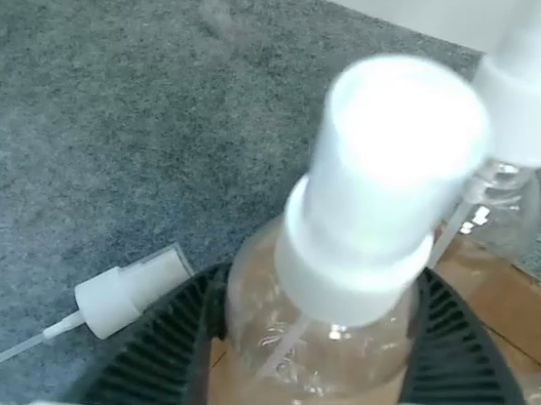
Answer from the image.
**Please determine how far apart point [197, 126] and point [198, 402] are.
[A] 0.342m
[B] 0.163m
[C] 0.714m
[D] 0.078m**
[B]

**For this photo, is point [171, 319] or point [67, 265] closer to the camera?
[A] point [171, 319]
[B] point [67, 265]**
[A]

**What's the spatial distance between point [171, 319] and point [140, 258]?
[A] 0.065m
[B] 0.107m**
[B]

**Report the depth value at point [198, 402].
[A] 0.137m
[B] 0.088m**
[B]

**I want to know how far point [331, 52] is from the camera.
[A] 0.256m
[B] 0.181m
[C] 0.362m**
[A]

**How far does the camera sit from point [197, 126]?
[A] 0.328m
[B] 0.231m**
[B]

